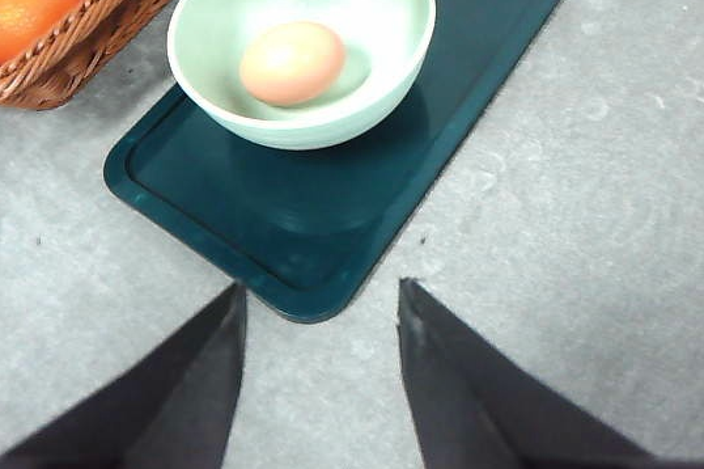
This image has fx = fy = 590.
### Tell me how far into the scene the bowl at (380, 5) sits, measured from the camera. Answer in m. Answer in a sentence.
The z-distance from the camera to the bowl at (380, 5) is 0.326 metres.

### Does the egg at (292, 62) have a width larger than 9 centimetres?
nope

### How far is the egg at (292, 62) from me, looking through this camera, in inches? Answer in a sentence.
The range from the camera to the egg at (292, 62) is 12.0 inches.

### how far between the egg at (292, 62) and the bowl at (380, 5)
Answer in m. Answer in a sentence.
A string stretched from the egg at (292, 62) to the bowl at (380, 5) would measure 0.062 metres.

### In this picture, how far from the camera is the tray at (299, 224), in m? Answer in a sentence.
Looking through the camera, the tray at (299, 224) is about 0.301 metres away.

